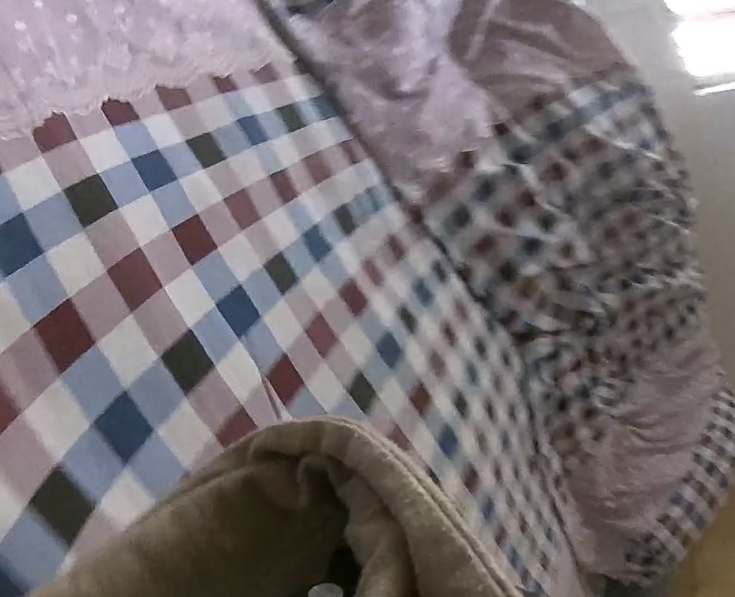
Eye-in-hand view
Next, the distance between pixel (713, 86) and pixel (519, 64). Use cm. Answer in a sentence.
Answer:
The vector from pixel (713, 86) to pixel (519, 64) has a length of 71.0 centimetres.
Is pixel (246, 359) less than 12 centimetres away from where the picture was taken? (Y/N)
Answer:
N
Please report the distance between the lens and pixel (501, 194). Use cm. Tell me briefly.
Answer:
Measured from the camera, pixel (501, 194) is 49.7 centimetres away.
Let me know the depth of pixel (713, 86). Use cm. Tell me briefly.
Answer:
The picture puts pixel (713, 86) at a depth of 75.0 centimetres.
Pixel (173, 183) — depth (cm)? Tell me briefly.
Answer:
The z-distance from the camera to pixel (173, 183) is 23.5 centimetres.
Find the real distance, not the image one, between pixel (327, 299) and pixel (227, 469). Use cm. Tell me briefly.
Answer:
The 3D distance between pixel (327, 299) and pixel (227, 469) comes to 19.9 centimetres.
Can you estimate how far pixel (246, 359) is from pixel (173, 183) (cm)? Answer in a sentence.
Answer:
Pixel (246, 359) lies at a distance from pixel (173, 183) of about 11.2 centimetres.
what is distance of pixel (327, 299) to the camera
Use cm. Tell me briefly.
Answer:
The camera sees pixel (327, 299) at a depth of 30.8 centimetres.
